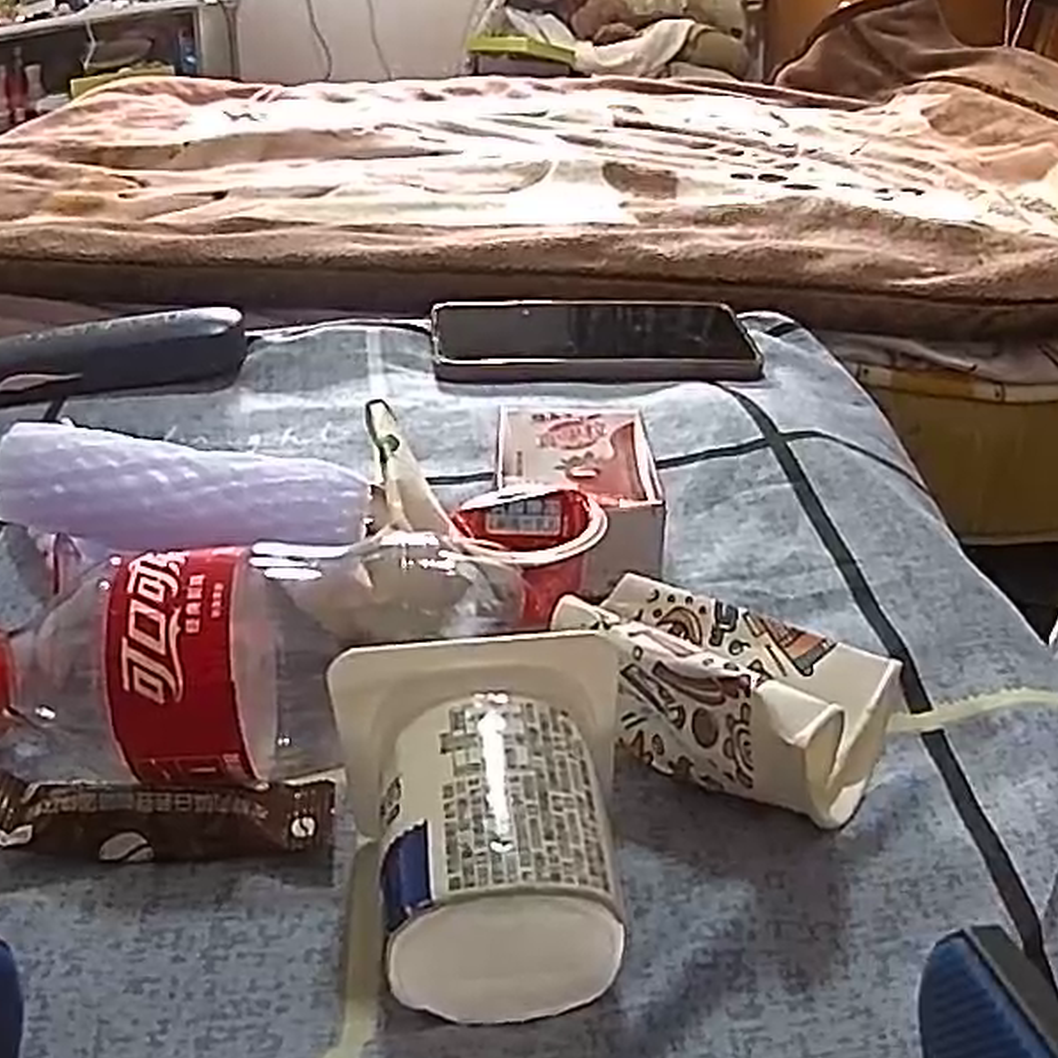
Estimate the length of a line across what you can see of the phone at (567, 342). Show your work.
Real span ≈ 16.3 cm
Endpoints: (430, 342), (755, 342)
Span in the image = 755 - 430 = 325 px
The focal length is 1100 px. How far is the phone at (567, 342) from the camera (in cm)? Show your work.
Depth = focal length * real span / span in the image = 1100 * 16.3 / 325 = 55.2 cm
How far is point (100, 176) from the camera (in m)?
1.213
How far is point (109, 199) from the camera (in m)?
1.119
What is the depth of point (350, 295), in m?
0.815
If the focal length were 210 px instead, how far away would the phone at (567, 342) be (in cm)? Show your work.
Depth = focal length * real span / span in the image = 210 * 16.3 / 325 = 10.5 cm
